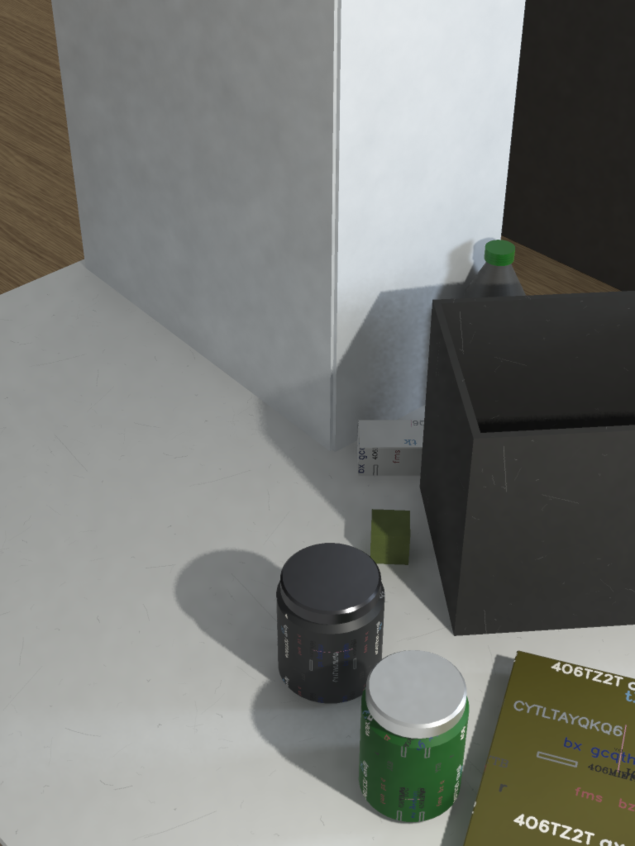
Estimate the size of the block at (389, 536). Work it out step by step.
Real span ≈ 5.0 cm
Edges: (389, 563), (391, 509)
Span in the image = sqrt((391 - 389)^2 + (563 - 509)^2) = 54 px
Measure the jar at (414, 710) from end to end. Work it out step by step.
Real span ≈ 13.0 cm
Edges: (408, 821), (418, 650)
Span in the image = sqrt((418 - 408)^2 + (821 - 650)^2) = 171 px
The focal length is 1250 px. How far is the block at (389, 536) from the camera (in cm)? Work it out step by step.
Distance = focal length * real span / span in the image = 1250 * 5.0 / 54 = 115.7 cm
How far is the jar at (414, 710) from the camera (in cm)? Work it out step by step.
Distance = focal length * real span / span in the image = 1250 * 13.0 / 171 = 95.0 cm
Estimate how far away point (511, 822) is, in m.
0.910
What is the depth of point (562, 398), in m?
1.189
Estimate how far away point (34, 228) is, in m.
3.579
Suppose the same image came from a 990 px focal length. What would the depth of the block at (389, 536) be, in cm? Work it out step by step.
Distance = focal length * real span / span in the image = 990 * 5.0 / 54 = 91.7 cm
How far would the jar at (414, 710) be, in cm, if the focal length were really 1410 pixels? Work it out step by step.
Distance = focal length * real span / span in the image = 1410 * 13.0 / 171 = 107.2 cm
